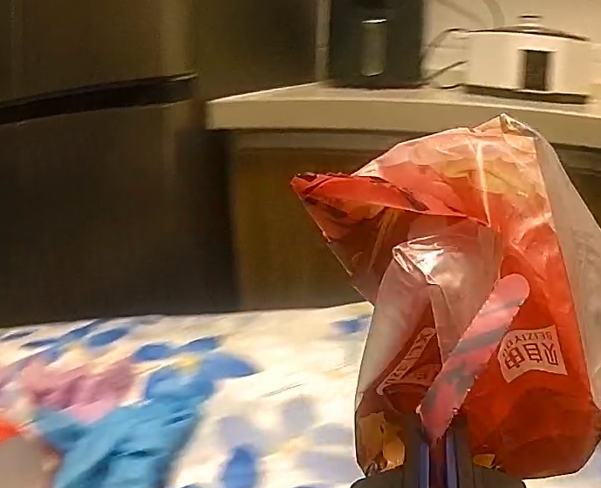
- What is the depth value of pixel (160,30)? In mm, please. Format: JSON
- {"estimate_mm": 777}
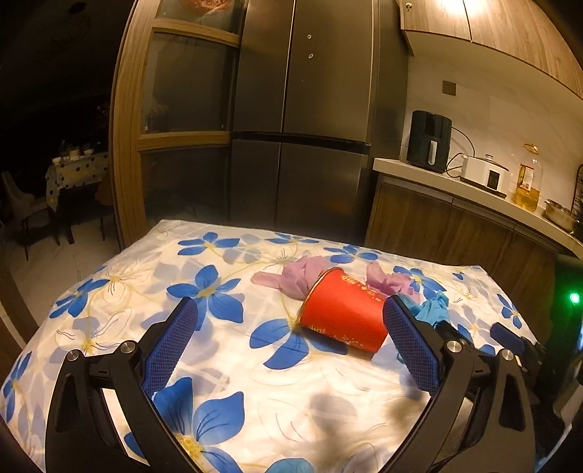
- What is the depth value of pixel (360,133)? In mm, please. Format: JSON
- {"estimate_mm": 690}
